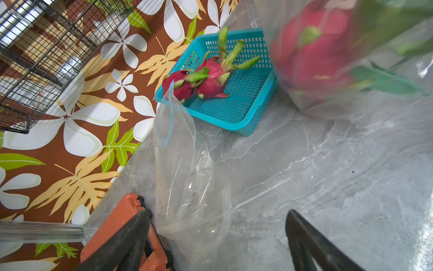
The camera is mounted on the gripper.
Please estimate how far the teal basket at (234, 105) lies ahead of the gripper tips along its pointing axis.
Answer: around 14.6 in
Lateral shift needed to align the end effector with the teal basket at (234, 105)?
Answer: 2.2 in to the right
